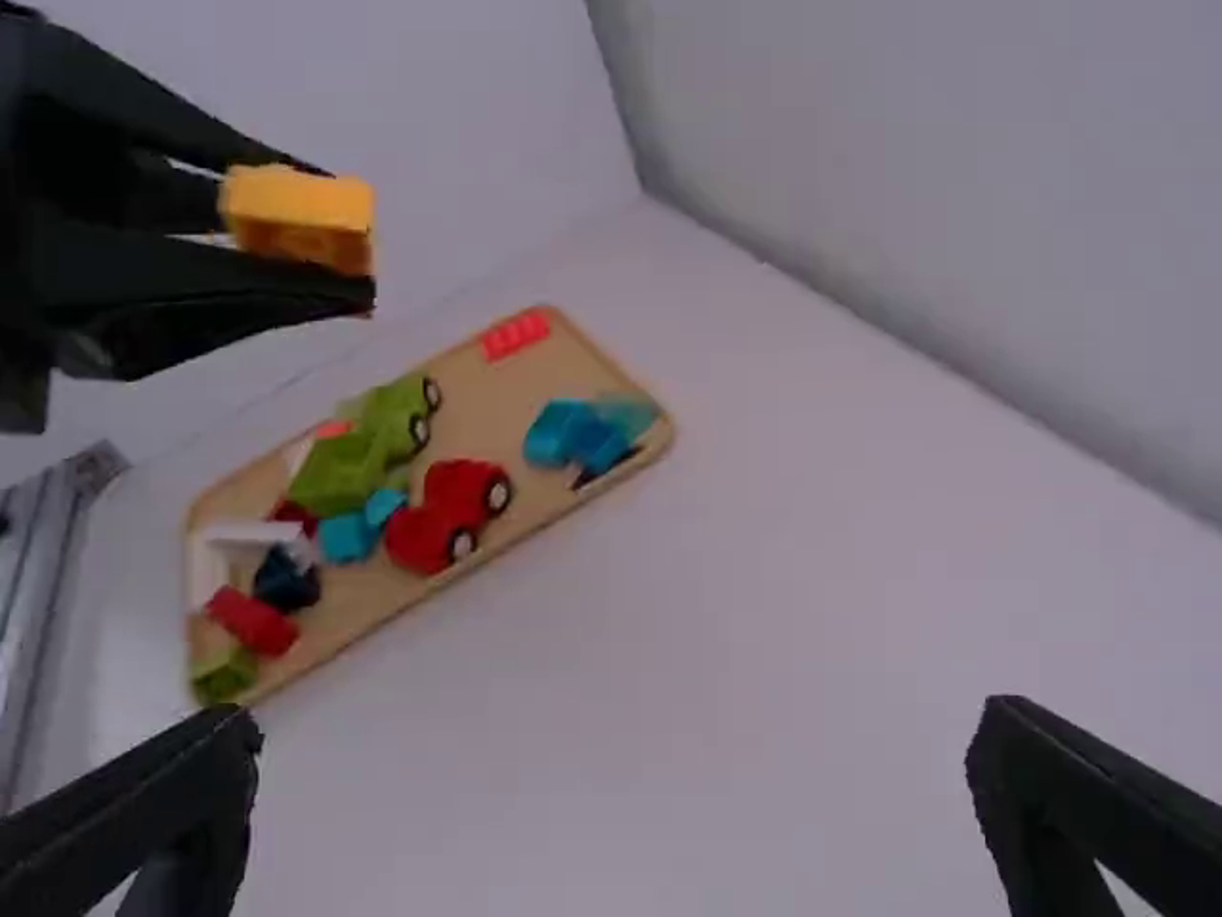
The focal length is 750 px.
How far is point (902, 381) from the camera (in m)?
0.51
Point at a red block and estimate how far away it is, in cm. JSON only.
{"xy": [243, 616], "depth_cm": 49.6}
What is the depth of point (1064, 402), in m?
0.46
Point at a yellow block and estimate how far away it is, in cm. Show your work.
Position in the image: (281, 211)
Edge pixels: (219, 202), (371, 229)
Size in pixels = sqrt((371 - 219)**2 + (229 - 202)**2) = 154 px
Physical size ~ 3.5 cm
Distance from the camera = focal length * physical size / size in pixels = 750 * 3.5 / 154 = 17.0 cm
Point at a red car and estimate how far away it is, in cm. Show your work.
Position in the image: (430, 535)
Edge pixels: (407, 566), (488, 462)
Size in pixels = sqrt((488 - 407)**2 + (566 - 462)**2) = 132 px
Physical size ~ 9.1 cm
Distance from the camera = focal length * physical size / size in pixels = 750 * 9.1 / 132 = 51.7 cm
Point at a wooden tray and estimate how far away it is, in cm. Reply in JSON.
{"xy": [493, 400], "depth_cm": 64.4}
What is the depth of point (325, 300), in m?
0.20
